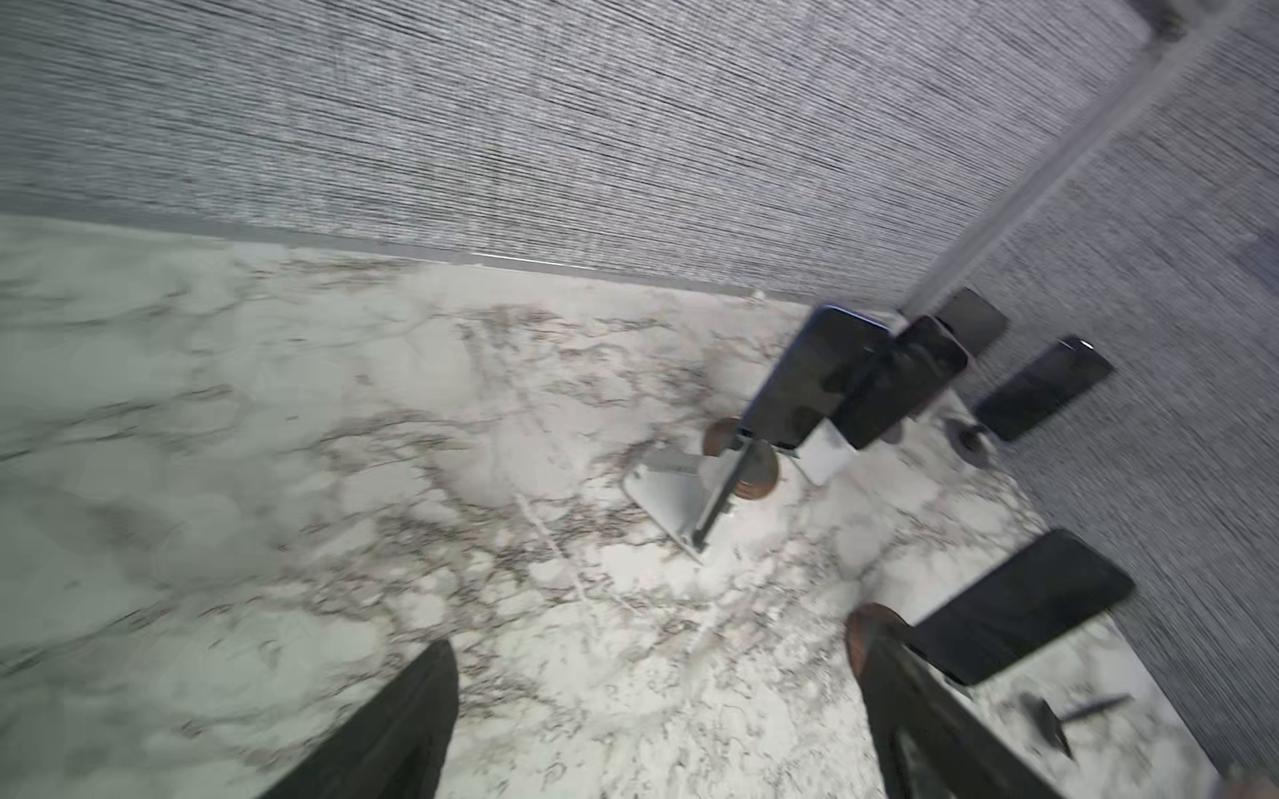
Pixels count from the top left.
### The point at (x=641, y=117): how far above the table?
16.2 cm

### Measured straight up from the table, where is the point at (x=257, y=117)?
7.7 cm

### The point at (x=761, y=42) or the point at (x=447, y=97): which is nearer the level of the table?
the point at (x=447, y=97)

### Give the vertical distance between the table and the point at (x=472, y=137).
10.2 cm

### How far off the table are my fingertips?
26.1 cm

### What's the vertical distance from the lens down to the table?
35.9 cm

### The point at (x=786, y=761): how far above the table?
0.0 cm

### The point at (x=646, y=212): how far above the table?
6.4 cm

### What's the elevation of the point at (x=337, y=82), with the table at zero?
12.0 cm

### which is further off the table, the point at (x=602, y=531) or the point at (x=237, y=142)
the point at (x=237, y=142)

